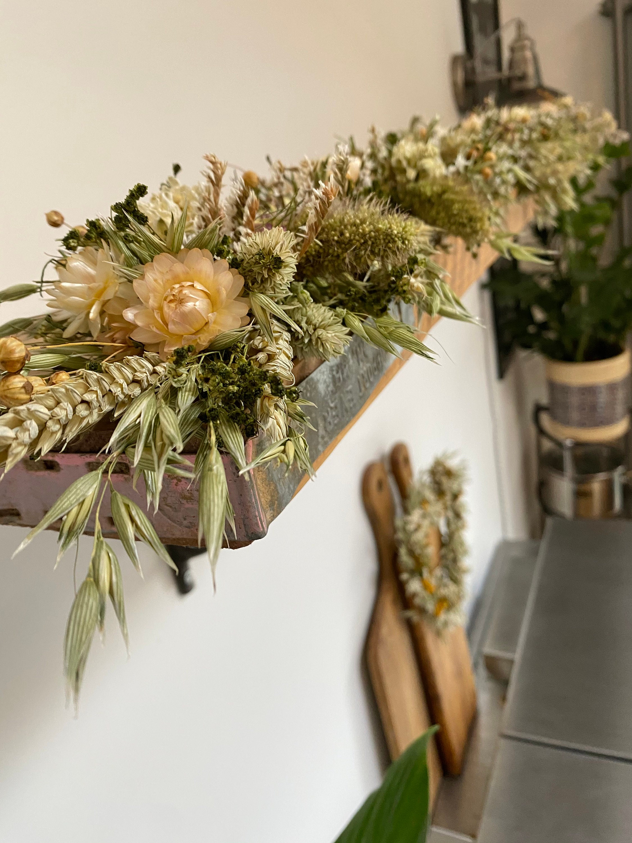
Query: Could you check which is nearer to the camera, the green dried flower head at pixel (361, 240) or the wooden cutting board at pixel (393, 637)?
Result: the green dried flower head
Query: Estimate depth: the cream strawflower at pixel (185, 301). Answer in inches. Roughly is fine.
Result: approximately 12 inches
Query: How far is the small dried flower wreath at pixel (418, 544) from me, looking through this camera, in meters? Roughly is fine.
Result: approximately 0.77 meters
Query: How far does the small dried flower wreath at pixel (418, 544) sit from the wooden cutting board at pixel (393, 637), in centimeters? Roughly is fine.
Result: approximately 9 centimeters
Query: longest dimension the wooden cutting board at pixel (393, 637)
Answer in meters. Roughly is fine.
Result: approximately 0.34 meters
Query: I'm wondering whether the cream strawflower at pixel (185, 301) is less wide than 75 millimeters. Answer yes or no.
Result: yes
